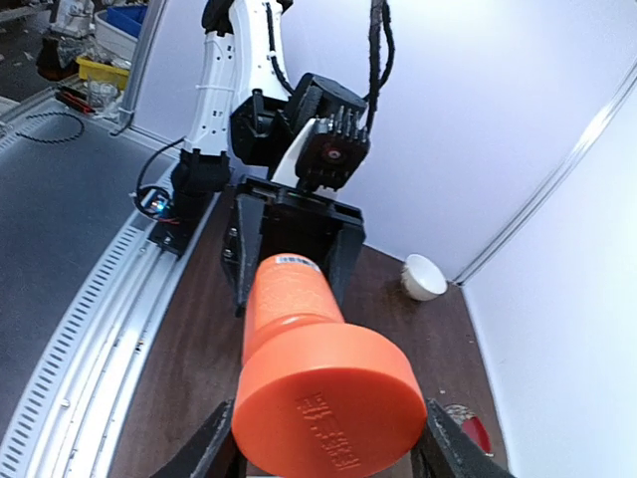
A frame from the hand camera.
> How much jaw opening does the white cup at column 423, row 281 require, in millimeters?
106 mm
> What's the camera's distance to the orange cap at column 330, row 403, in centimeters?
7.1 cm
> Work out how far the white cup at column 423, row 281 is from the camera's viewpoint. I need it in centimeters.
78.1 cm
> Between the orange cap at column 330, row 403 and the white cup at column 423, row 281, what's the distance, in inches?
29.6 in
